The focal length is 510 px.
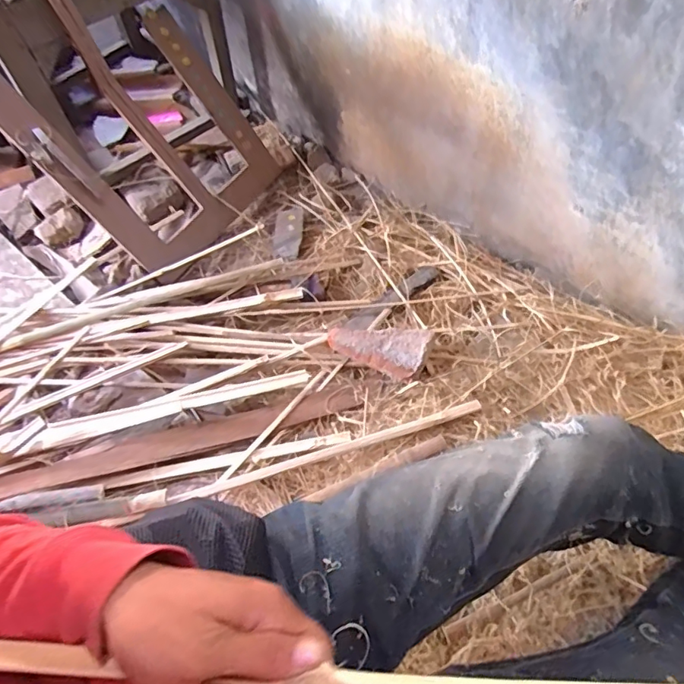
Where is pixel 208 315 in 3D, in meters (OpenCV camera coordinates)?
(-0.249, -0.050, 0.991)

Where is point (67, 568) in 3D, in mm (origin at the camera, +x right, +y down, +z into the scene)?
(-155, 129, 301)

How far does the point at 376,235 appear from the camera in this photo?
107.3 centimetres

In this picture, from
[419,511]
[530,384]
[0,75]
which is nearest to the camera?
[419,511]

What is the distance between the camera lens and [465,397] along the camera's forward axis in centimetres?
86.3

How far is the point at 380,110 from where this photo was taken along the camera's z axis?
3.339 ft

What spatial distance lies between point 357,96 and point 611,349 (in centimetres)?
70.2

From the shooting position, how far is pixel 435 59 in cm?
83.6

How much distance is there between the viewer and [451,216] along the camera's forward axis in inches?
42.61

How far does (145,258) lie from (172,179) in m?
0.197

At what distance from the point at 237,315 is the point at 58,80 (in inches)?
31.05

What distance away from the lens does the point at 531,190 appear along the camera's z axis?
886mm

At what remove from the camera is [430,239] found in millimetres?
1057

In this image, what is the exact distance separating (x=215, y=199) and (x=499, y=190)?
1.974ft

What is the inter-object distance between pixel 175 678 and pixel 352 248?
2.994ft

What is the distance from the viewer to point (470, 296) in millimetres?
969

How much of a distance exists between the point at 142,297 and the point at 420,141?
626mm

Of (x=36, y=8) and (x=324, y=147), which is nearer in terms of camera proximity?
(x=36, y=8)

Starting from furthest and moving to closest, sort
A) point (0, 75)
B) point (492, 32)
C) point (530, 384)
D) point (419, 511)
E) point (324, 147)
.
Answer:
point (324, 147), point (0, 75), point (530, 384), point (492, 32), point (419, 511)

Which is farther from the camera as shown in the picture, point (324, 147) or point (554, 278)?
point (324, 147)

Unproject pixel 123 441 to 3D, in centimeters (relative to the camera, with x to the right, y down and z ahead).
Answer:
(-35.6, 16.3, 86.8)

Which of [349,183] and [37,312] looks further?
[349,183]

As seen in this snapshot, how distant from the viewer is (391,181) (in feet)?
3.777
